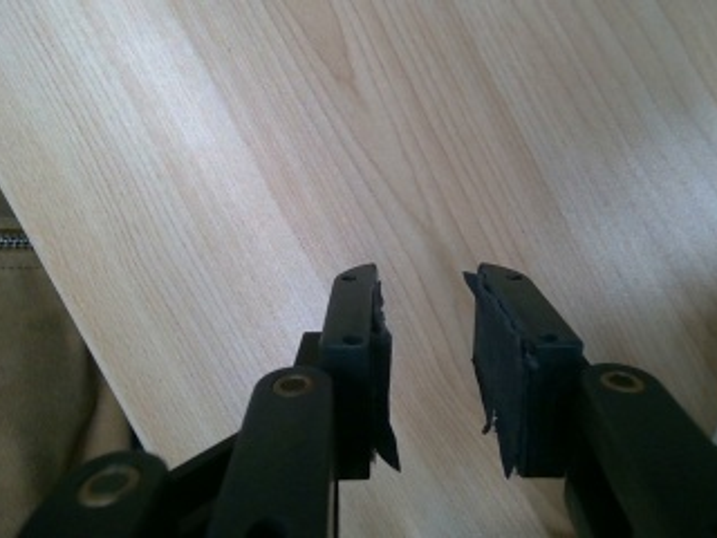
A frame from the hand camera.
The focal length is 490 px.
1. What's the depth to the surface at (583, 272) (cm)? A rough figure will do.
approximately 14 centimeters
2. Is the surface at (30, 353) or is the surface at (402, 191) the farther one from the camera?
the surface at (30, 353)
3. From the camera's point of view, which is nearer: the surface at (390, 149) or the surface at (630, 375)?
the surface at (630, 375)
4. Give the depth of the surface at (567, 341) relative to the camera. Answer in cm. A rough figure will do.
approximately 7 centimeters
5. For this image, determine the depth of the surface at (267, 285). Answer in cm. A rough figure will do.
approximately 16 centimeters
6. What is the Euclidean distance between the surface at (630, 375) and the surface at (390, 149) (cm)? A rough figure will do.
approximately 10 centimeters
